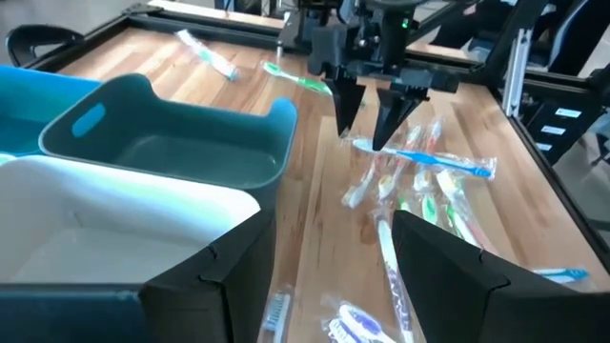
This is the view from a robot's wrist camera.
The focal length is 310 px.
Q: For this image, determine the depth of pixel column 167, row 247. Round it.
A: I'd estimate 28 centimetres.
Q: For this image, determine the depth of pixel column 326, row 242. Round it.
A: I'd estimate 31 centimetres.
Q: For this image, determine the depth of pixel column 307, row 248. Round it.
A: I'd estimate 30 centimetres.
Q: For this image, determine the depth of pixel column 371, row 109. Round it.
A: I'd estimate 50 centimetres.
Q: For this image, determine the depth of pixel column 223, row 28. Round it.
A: I'd estimate 65 centimetres.
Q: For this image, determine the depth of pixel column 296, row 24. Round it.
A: I'd estimate 66 centimetres.
